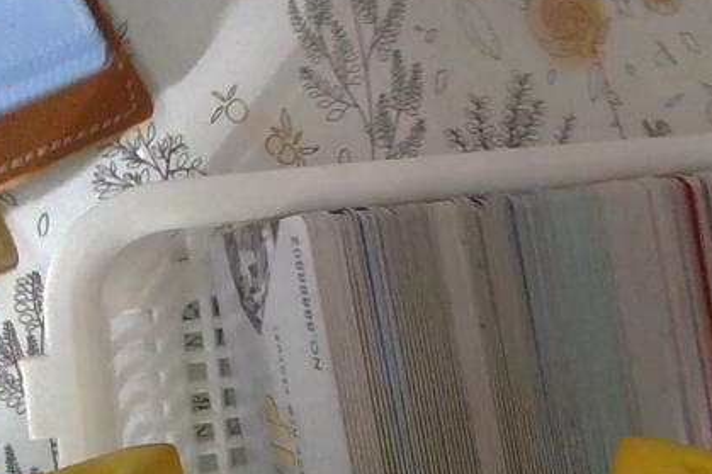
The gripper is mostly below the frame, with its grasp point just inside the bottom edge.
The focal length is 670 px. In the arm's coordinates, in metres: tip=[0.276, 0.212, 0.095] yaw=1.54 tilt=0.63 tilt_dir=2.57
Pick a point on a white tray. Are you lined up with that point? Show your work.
White tray: at (135, 361)
Where the gripper would land if it went straight down: (350, 438)
Offset right in the picture ≈ -0.035 m
Offset up in the picture ≈ 0.010 m
Picture right, in the arm's axes = (cos(yaw), sin(yaw)) = (cos(1.54), sin(1.54)) = (0.031, 1.000)
Picture up, in the arm's axes = (-sin(yaw), cos(yaw)) = (-1.000, 0.031)
Move = offset right × picture right + offset up × picture up = -0.035 × (0.031, 1.000) + 0.010 × (-1.000, 0.031) = (-0.011, -0.035) m
Target = tip + move = (0.276, 0.212) + (-0.011, -0.035) = (0.265, 0.177) m
Distance to move = √((-0.011)² + (-0.035)²) = 0.037 m
Lined up (within 0.02 m)? 0.037 ≥ 0.02, so no
